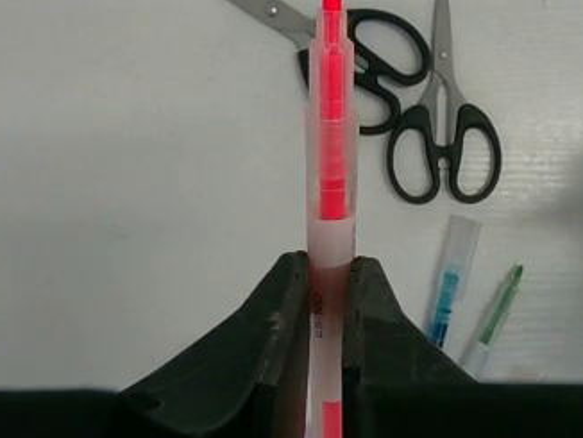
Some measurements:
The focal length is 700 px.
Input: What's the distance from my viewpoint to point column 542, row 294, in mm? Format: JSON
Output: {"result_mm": 359}
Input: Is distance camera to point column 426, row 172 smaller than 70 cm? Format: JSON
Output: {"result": true}
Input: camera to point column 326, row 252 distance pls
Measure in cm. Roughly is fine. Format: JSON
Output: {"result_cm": 14}
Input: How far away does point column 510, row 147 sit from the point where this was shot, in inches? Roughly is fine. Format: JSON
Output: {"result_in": 14}
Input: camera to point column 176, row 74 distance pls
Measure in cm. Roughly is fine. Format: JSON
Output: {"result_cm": 37}
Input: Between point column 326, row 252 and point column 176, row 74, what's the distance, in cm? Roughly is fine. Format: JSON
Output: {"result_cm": 26}
